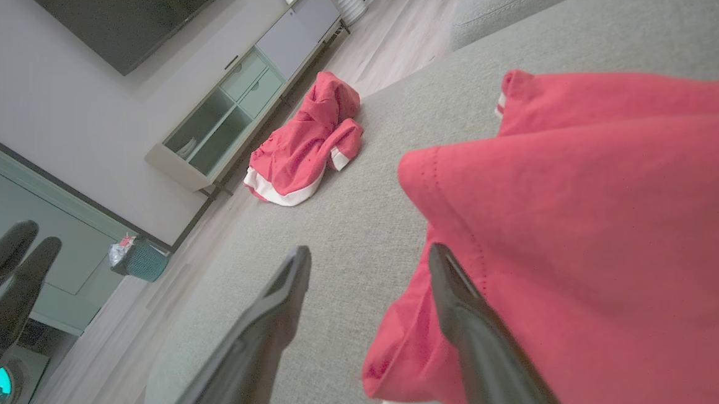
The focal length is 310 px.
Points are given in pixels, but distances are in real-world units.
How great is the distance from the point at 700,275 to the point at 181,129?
2287 mm

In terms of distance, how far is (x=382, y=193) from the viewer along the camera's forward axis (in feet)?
0.731

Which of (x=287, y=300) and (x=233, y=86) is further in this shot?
(x=233, y=86)

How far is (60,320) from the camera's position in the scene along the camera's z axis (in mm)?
1897

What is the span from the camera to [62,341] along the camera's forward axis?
7.406 feet

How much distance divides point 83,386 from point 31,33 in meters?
1.935

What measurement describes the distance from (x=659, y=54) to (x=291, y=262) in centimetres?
19.3

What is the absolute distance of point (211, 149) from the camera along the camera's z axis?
2.070m

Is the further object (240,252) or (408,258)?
(240,252)

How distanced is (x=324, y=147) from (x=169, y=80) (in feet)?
7.733

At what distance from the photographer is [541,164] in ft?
0.266

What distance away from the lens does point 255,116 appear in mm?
2232

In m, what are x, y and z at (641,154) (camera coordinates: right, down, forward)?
(0.062, -0.011, 0.065)

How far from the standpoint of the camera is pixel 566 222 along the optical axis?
78 mm

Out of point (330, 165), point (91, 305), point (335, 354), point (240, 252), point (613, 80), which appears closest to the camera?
point (613, 80)

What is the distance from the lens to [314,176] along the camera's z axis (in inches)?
11.64

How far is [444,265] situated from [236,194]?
80.99 inches

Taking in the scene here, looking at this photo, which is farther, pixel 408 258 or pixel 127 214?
pixel 127 214

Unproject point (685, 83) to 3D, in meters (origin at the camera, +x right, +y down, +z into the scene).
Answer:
(0.098, -0.036, 0.088)

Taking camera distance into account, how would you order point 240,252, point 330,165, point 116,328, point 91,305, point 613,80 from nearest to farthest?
point 613,80, point 330,165, point 240,252, point 116,328, point 91,305

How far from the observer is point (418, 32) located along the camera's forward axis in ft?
5.590

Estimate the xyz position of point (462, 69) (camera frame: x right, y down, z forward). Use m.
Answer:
(0.091, -0.116, 0.278)

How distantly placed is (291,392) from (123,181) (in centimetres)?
222.2
